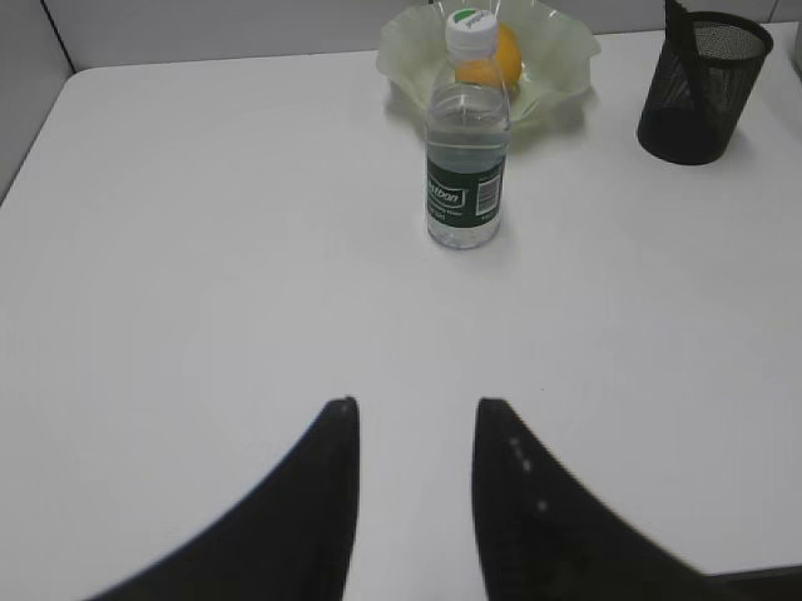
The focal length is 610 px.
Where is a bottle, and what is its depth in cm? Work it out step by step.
Location: (469, 107)
Endpoints: (426, 128), (509, 128)
Size in pixels = 509 − 426 = 83 px
Physical size ≈ 5.6 cm
Depth = focal length × physical size ÷ size in pixels = 610 × 5.6 ÷ 83 = 41.2 cm
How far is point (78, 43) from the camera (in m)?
0.661
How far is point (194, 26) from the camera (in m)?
0.660
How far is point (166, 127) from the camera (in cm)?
60.4
